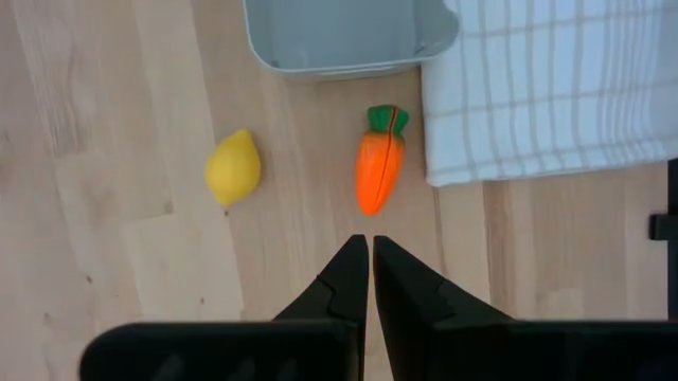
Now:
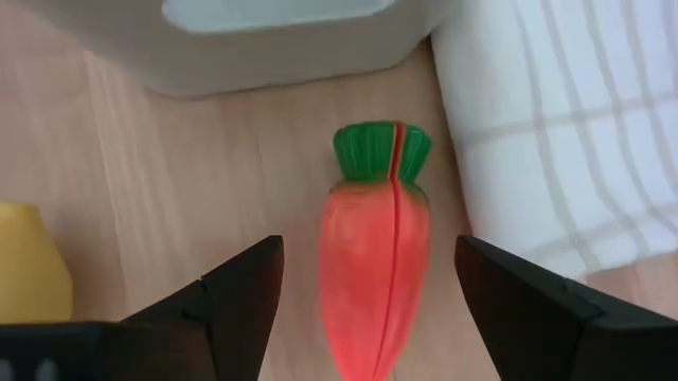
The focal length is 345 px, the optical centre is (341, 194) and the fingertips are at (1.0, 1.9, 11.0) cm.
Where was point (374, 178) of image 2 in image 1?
[382, 131]
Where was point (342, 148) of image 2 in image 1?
[370, 117]
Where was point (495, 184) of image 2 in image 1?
[436, 137]
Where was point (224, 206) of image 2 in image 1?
[316, 135]
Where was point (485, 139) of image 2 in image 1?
[435, 116]
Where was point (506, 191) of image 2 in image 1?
[441, 140]
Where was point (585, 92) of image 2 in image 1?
[495, 95]
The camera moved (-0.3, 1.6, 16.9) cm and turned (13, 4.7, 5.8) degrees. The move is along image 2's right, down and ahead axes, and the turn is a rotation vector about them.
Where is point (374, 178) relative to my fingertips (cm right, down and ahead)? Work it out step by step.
Same point in image 1: (382, 131)
Lens distortion: small
With the camera's turn undone = (382, 131) rotated by (-13, -4.7, -5.8) degrees = (351, 208)
Parallax in y = 208 − 178 = 30 px
Pixels from centre = 208 − 194 = 14 px
Depth = (focal length × move down − pixels from centre × move ahead) / parallax = (345 × 1.6 − 14 × 16.9) / 30 = (552 − 236.6) / 30 = 315.4 / 30 = 10.5 cm
Right of the camera = (x − centre x) × depth / focal length = (374 − 341) × 10.5 / 345 = 1.0 cm
Down from the camera = (y − centre y) × depth / focal length = (178 − 194) × 10.5 / 345 = -0.5 cm
Offset = (right, down, depth) − fingertips = (1.0, -0.5, 10.5) − (1.0, 1.9, 11.0) = (0.0, -2.4, -0.5) cm
Between the fingers? no
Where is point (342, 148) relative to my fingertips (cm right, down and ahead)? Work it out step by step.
Same point in image 1: (370, 117)
Lens distortion: small
With the camera's turn undone = (370, 117) rotated by (-13, -4.7, -5.8) degrees = (337, 195)
Parallax in y = 195 − 148 = 47 px
Pixels from centre = 195 − 194 = 1 px
Depth = (focal length × move down − pixels from centre × move ahead) / parallax = (345 × 1.6 − 1 × 16.9) / 47 = (552 − 16.9) / 47 = 535.1 / 47 = 11.4 cm
Right of the camera = (x − centre x) × depth / focal length = (342 − 341) × 11.4 / 345 = 0.0 cm
Down from the camera = (y − centre y) × depth / focal length = (148 − 194) × 11.4 / 345 = -1.5 cm
Offset = (right, down, depth) − fingertips = (0.0, -1.5, 11.4) − (1.0, 1.9, 11.0) = (-1.0, -3.4, 0.4) cm
Between the fingers? no
